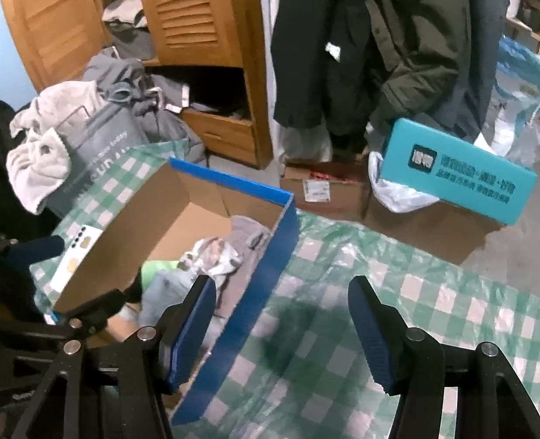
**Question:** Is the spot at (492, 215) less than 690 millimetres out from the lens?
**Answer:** yes

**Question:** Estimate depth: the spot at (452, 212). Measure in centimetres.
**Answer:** 50.0

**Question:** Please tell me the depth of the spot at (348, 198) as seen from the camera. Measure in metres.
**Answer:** 0.770

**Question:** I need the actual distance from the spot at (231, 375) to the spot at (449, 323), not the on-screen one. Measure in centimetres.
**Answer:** 31.1

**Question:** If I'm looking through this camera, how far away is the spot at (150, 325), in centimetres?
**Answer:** 30.5

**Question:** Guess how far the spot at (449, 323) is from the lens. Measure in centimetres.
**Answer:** 30.3

